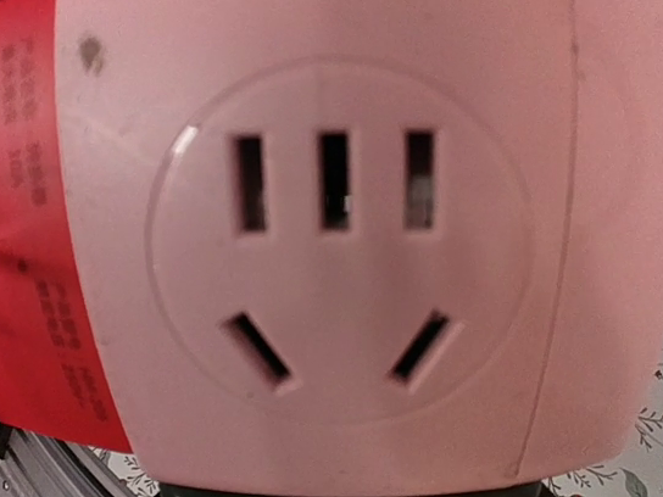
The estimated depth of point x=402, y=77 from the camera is 4 cm.
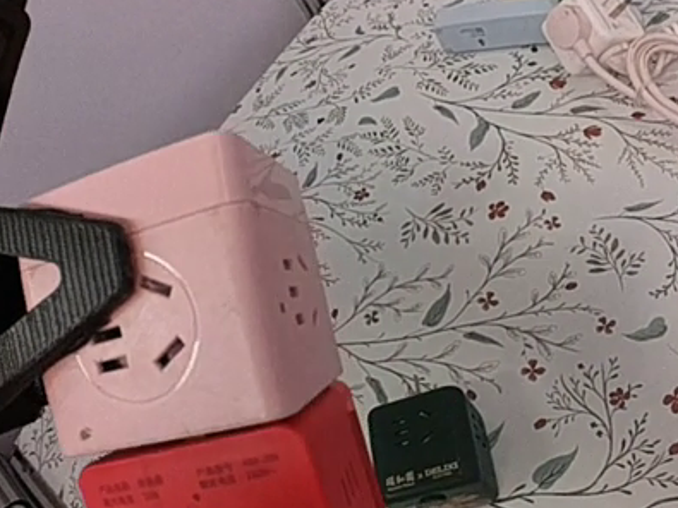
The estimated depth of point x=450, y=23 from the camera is 54 cm.
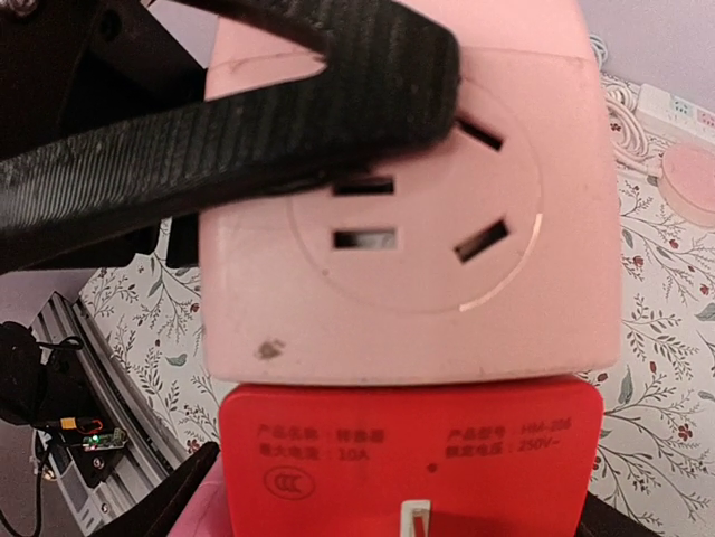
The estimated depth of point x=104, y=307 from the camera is 41 cm.
